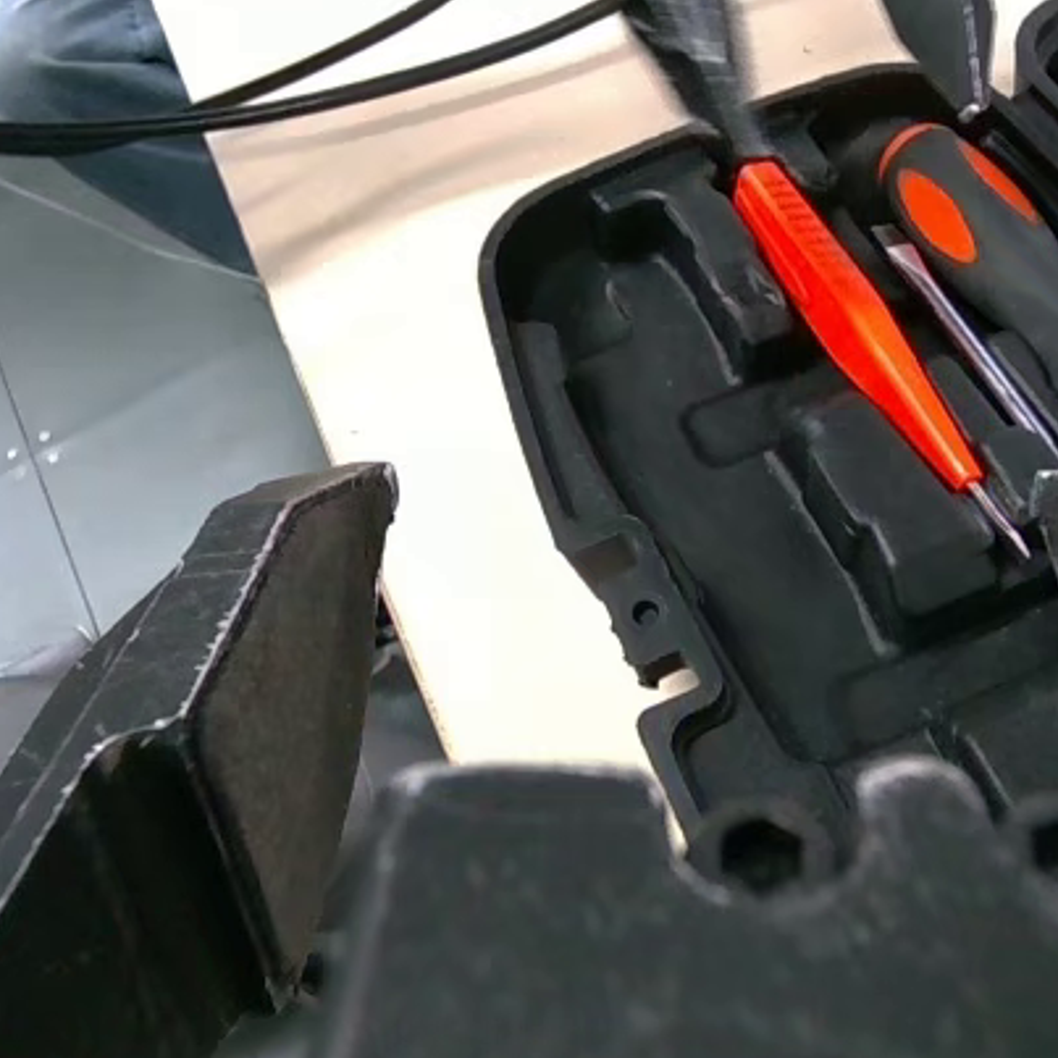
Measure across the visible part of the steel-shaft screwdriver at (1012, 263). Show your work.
Physical size ≈ 2.3 cm
Endpoints: (969, 301), (1048, 232)
Size in pixels = √((1048 - 969)² + (301 - 232)²) = 105 px
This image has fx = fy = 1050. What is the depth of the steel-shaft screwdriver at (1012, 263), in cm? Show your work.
Depth = focal length · physical size / size in pixels = 1050 · 2.3 / 105 = 23.0 cm
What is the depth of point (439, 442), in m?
0.251
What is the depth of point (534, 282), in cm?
25.7
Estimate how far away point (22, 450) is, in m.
1.283
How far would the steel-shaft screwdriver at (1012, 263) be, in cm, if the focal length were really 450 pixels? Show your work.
Depth = focal length · physical size / size in pixels = 450 · 2.3 / 105 = 9.9 cm
